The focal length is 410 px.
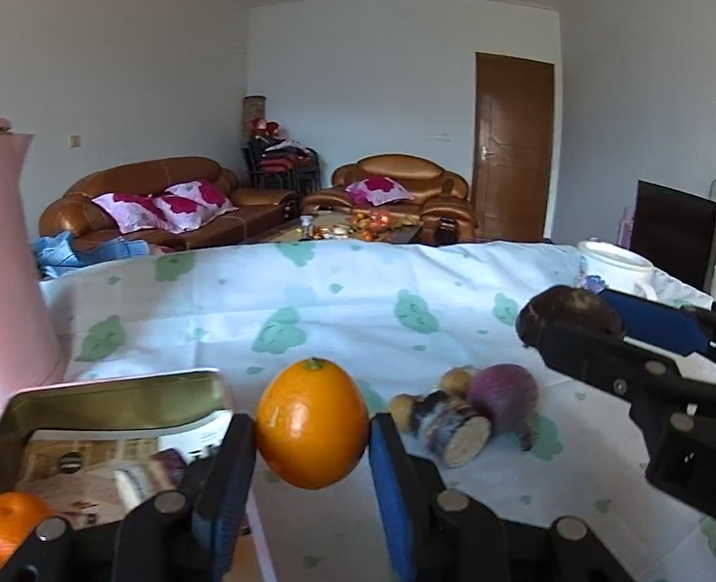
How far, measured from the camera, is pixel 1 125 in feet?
0.62

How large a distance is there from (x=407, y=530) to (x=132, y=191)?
9.698ft

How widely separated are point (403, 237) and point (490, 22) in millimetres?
3196

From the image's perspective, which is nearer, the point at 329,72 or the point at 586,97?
the point at 586,97

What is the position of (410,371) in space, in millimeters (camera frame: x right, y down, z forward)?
(44, 66, 329)

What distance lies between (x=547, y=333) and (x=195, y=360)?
10.99 inches

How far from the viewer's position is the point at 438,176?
3782 mm

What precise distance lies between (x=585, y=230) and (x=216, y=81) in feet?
12.79

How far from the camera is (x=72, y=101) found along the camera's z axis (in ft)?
6.76

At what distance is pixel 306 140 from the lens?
432.8 centimetres

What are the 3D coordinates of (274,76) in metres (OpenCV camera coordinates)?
(-0.902, -2.517, 4.162)

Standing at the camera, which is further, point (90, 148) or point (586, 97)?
point (586, 97)

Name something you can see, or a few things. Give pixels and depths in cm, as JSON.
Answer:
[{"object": "desk", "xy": [323, 295], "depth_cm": 41.7}, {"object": "sofa", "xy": [171, 171], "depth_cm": 291.1}, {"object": "tin", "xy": [111, 401], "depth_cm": 20.8}]

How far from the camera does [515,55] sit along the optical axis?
358.7 cm

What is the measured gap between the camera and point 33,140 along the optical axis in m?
1.83

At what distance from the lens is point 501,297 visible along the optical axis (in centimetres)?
46.1

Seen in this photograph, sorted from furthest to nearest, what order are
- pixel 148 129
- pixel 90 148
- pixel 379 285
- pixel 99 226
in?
pixel 148 129 > pixel 90 148 > pixel 99 226 > pixel 379 285

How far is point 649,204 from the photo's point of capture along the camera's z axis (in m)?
1.58
